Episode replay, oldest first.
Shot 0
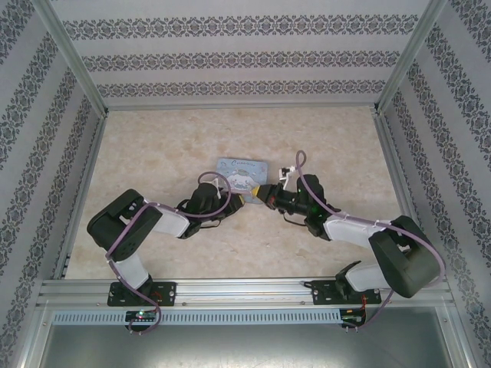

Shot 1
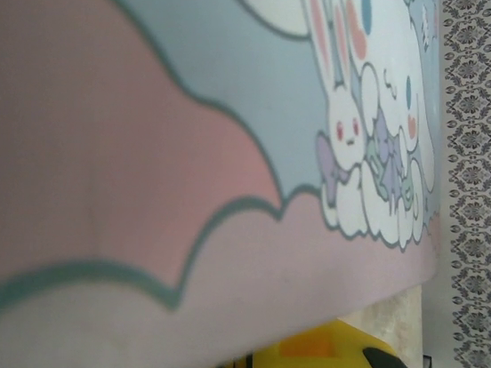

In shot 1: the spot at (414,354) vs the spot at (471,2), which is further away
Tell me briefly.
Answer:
My answer is the spot at (471,2).
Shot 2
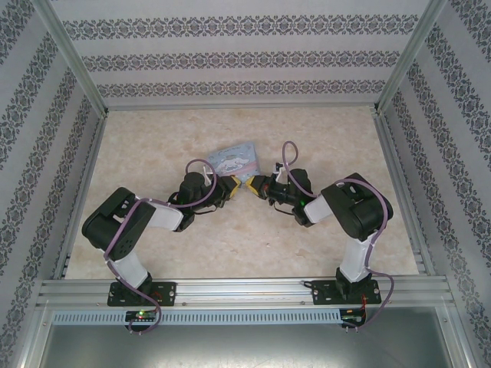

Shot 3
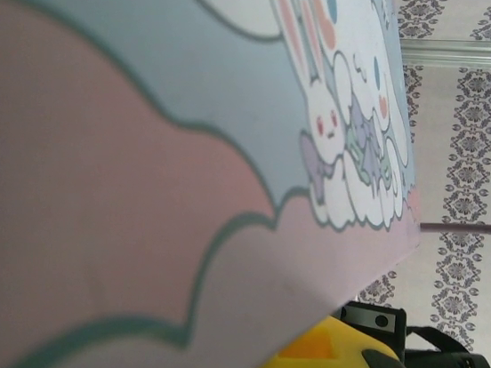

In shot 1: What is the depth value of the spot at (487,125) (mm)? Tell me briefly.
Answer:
It's about 580 mm away.
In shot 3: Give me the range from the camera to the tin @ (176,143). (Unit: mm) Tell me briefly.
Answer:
Roughly 52 mm.
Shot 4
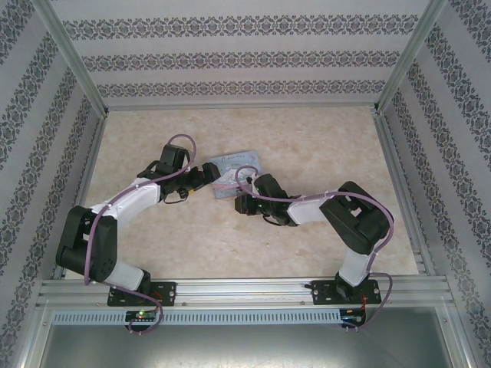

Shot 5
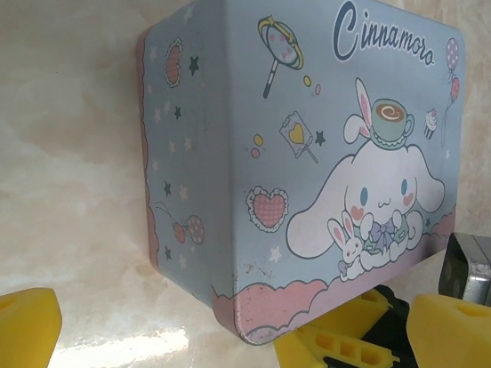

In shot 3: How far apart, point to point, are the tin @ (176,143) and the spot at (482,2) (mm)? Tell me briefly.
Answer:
I get 723 mm.
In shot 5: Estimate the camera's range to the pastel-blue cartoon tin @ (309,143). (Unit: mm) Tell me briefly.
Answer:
Roughly 131 mm.
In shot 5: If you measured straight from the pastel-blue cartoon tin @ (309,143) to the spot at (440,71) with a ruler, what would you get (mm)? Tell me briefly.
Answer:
Straight line: 109 mm.
